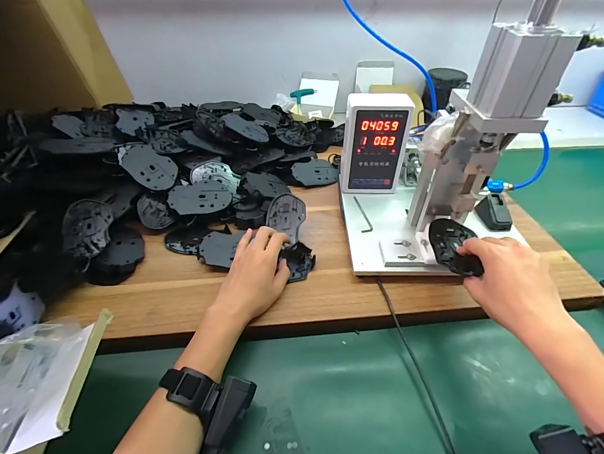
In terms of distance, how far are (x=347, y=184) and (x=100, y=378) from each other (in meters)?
0.50

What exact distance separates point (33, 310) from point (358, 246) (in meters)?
0.48

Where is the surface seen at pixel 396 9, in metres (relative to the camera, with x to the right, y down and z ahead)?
(0.275, -0.628, 0.902)

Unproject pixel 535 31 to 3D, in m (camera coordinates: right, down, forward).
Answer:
(0.229, -0.191, 0.305)

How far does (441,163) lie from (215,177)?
0.41 meters

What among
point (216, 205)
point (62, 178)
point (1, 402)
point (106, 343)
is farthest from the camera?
point (62, 178)

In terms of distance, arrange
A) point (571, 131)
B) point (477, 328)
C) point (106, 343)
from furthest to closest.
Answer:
point (571, 131) > point (477, 328) > point (106, 343)

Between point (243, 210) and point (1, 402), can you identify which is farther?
point (243, 210)

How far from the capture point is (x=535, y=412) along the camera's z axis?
390 millimetres

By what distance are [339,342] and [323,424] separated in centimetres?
10.5

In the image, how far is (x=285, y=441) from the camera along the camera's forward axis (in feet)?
1.19

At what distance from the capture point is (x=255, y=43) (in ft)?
3.11

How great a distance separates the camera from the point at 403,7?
896 mm

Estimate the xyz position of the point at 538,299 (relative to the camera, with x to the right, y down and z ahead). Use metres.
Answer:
(0.248, 0.076, 0.327)

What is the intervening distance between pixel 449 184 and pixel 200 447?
0.47 metres

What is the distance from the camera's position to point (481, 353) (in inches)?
17.32

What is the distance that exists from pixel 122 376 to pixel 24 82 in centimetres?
61.7

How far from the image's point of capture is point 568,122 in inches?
41.66

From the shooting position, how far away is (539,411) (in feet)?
1.28

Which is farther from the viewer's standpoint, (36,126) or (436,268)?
(36,126)

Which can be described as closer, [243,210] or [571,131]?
[243,210]

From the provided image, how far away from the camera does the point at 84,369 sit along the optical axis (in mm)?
304

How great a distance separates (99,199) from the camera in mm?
559
